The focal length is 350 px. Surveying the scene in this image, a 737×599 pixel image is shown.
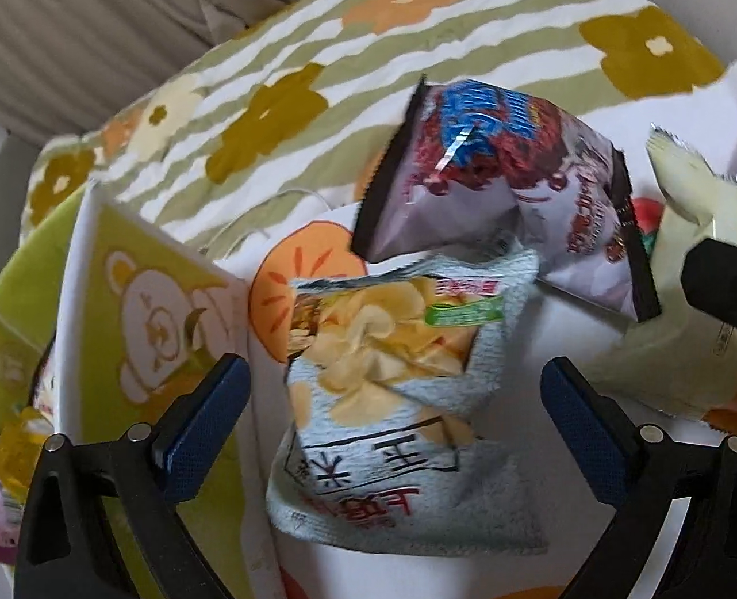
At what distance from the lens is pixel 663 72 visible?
301 millimetres

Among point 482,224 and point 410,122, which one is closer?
point 482,224

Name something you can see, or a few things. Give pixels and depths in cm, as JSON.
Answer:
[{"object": "green bear box", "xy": [138, 321], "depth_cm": 12.3}, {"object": "bed", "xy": [338, 52], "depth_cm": 57.3}, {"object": "dark cake bag", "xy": [511, 182], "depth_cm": 10.7}, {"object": "chip bag", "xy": [397, 397], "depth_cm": 9.9}]

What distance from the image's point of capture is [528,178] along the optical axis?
0.104 meters

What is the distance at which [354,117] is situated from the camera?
48.6 cm

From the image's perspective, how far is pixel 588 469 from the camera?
72 mm

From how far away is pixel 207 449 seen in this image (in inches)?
3.24

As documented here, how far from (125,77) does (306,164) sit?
113.1 centimetres

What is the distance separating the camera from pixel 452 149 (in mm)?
108

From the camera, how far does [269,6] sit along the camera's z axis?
775 mm

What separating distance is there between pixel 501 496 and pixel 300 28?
931 millimetres

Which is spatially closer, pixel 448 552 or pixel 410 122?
pixel 448 552

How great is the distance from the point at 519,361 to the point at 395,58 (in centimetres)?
57.7

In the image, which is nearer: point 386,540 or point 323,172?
point 386,540

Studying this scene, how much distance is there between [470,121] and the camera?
106 millimetres

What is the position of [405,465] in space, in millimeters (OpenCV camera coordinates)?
(10, 47, 92)

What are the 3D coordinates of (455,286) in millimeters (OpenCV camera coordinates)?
(30, -4, 119)

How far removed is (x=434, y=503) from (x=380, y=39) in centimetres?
71.6
